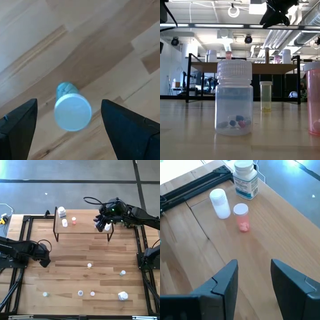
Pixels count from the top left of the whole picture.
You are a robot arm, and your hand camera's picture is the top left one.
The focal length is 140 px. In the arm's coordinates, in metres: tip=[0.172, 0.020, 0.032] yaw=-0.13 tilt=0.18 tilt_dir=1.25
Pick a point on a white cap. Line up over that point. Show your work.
White cap: at (71, 110)
Going straight down, the gripper lands at: (72, 106)
Error right in the picture ≈ -0.002 m
Error up in the picture ≈ 0.001 m
Picture right, in the arm's axes = (cos(yaw), sin(yaw)) = (cos(-0.13), sin(-0.13)) = (0.992, -0.130)
Picture up, in the arm's axes = (-sin(yaw), cos(yaw)) = (0.130, 0.992)
Move = error right · picture right + error up · picture up = -0.002 · (0.992, -0.130) + 0.001 · (0.130, 0.992) = (-0.002, 0.001) m
Target = tip + move = (0.172, 0.020) + (-0.002, 0.001) = (0.170, 0.021) m
Distance to move = √((-0.002)² + 0.001²) = 0.002 m
Lined up already (within 0.02 m)? 0.002 < 0.02, so yes
